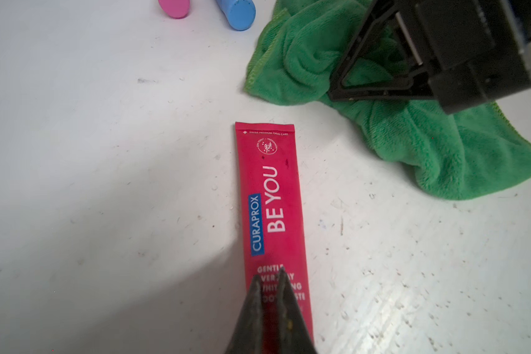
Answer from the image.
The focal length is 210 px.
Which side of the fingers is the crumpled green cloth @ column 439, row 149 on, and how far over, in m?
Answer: right by 0.111
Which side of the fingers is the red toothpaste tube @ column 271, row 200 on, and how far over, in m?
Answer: right by 0.002
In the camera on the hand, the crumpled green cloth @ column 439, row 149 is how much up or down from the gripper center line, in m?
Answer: up by 0.035
